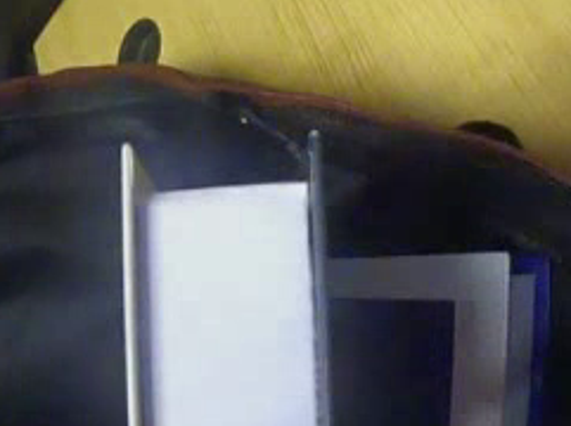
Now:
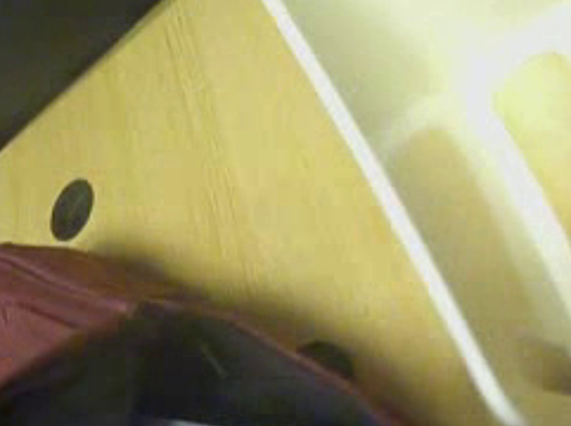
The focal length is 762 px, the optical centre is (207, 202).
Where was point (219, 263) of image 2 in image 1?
[323, 67]
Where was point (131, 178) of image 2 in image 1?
[197, 2]
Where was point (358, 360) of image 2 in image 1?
[522, 131]
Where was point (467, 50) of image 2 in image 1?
out of view
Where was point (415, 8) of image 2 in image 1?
out of view
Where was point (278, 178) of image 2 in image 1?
out of view
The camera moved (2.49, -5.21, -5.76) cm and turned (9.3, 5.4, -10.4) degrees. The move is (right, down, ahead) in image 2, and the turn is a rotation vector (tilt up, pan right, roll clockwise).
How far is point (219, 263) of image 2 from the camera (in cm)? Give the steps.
Same point in image 1: (323, 67)
Lens distortion: too large to triangulate
Depth ≈ 48.0 cm
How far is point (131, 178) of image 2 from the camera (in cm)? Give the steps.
Same point in image 1: (197, 2)
Lens distortion: too large to triangulate
Depth ≈ 57.6 cm
